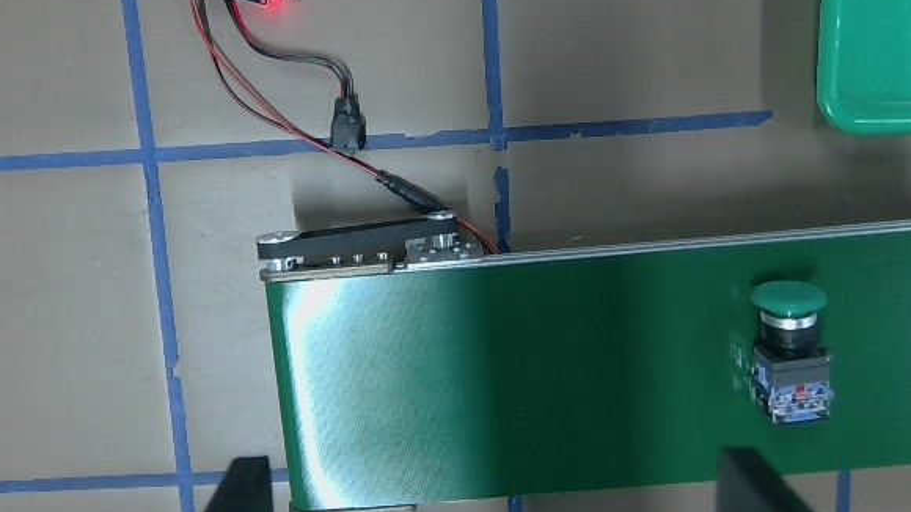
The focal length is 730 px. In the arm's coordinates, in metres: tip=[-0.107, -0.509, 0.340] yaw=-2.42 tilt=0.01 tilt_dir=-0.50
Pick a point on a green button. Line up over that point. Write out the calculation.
Green button: pixel (781, 297)
Where the gripper would land: (456, 250)
Error right in the image ≈ 0.188 m
Error up in the image ≈ -0.028 m
Image right, in the arm's axes = (cos(yaw), sin(yaw)) = (cos(-2.42), sin(-2.42)) = (-0.751, -0.661)
Image up, in the arm's axes = (-sin(yaw), cos(yaw)) = (0.661, -0.751)
Move = error right × image right + error up × image up = 0.188 × (-0.751, -0.661) + (-0.028) × (0.661, -0.751) = (-0.160, -0.103) m
Target = tip + move = (-0.107, -0.509) + (-0.160, -0.103) = (-0.267, -0.612) m
Length of the move = √((-0.160)² + (-0.103)²) = 0.190 m
Lined up to begin with (within 0.02 m)? 0.190 ≥ 0.02, so no
